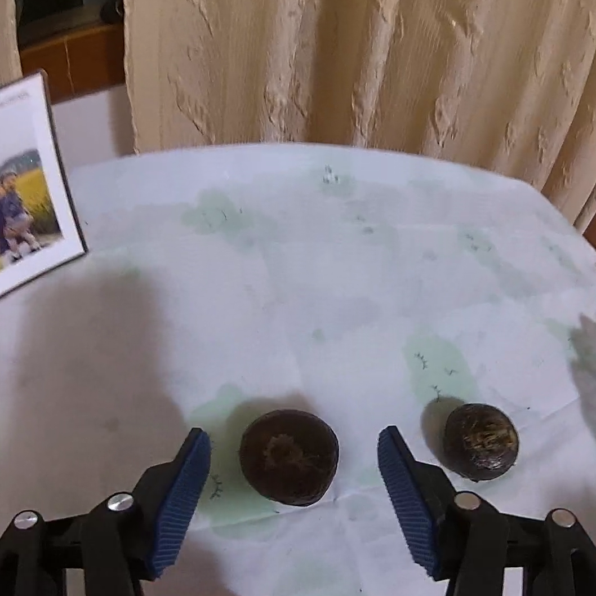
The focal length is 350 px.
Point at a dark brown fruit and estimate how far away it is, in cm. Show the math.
Pixel: (289, 456)
Opposite edges: (238, 445), (337, 468)
Apparent size = sqrt((337 - 238)^2 + (468 - 445)^2) = 102 px
True size ≈ 4.1 cm
Depth = focal length * true size / apparent size = 350 * 4.1 / 102 = 14.1 cm
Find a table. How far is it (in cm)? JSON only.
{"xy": [326, 287], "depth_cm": 21.6}
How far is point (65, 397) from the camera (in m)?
0.152
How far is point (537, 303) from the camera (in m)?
0.241
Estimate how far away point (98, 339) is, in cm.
17.5
